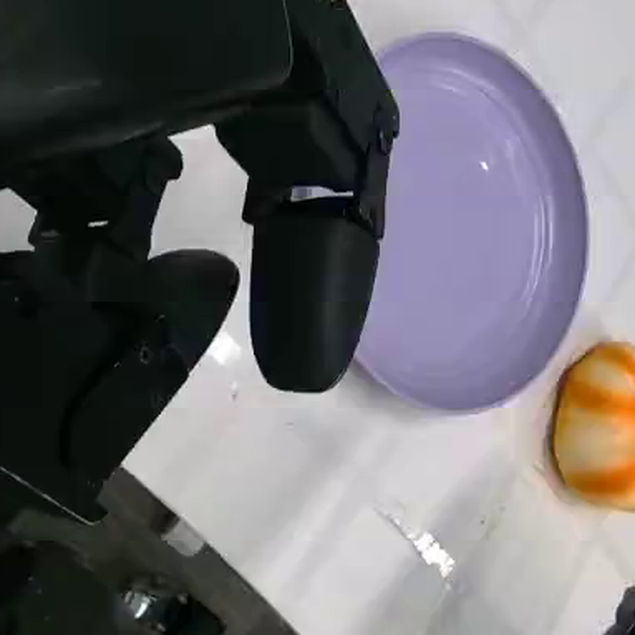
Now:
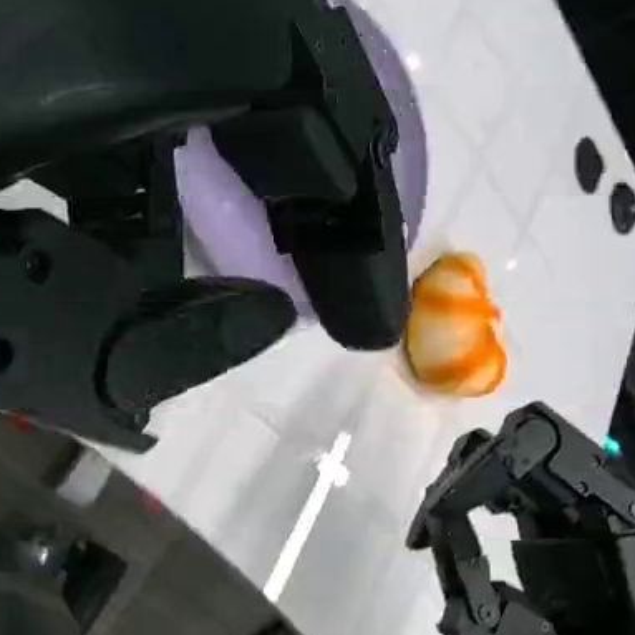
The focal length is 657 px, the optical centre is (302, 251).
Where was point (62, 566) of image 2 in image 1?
[160, 618]
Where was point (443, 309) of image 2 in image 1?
[598, 407]
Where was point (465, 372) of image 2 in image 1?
[623, 483]
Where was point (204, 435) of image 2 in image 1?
[322, 533]
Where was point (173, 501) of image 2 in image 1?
[282, 605]
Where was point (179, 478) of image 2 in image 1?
[291, 579]
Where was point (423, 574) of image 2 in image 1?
out of view
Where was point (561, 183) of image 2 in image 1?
out of view
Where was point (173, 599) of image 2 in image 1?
out of view
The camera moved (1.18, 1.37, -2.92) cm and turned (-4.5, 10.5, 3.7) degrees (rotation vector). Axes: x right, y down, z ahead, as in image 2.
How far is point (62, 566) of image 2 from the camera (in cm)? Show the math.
Match in image 1: (160, 618)
Lens distortion: too large to triangulate
Estimated depth ≈ 102.8 cm
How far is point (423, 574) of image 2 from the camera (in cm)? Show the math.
Match in image 1: out of view, so can't triangulate
Estimated depth ≈ 47.0 cm
